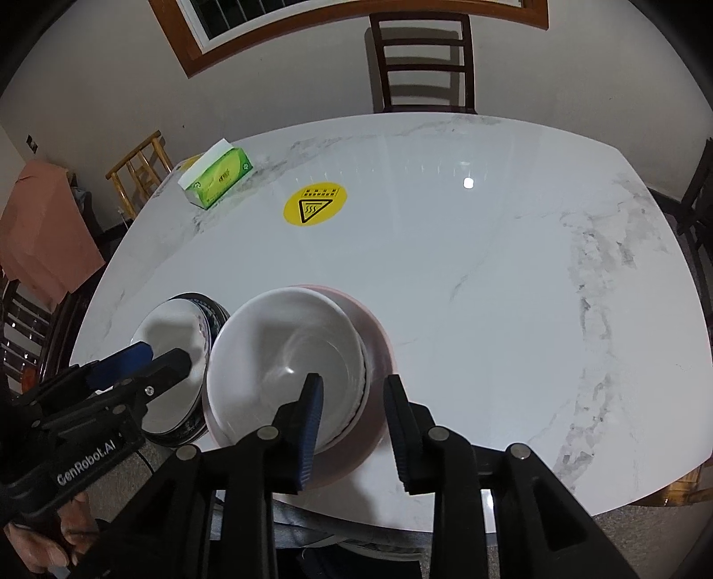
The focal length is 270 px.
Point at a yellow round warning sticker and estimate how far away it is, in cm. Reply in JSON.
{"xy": [315, 204], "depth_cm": 38.1}
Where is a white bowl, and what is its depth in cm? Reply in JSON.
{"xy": [290, 332], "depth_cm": 20.9}
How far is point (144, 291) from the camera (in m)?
0.40
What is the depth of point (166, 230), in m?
0.47
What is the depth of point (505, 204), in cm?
31.1
